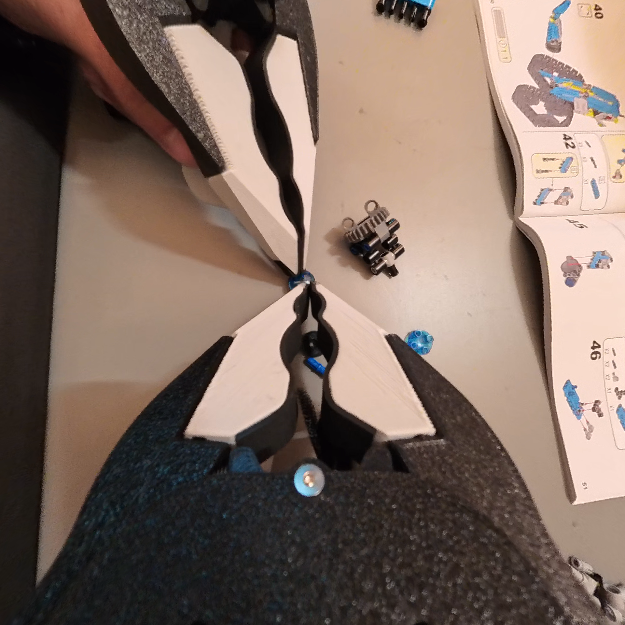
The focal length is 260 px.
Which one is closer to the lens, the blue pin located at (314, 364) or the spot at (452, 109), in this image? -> the blue pin located at (314, 364)
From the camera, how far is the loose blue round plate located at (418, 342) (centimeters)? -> 16.4 centimeters
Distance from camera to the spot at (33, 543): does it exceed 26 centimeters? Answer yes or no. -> no
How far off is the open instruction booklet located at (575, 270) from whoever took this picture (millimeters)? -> 165 millimeters
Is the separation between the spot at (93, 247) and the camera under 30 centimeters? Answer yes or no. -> yes
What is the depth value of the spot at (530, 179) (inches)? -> 6.9 inches
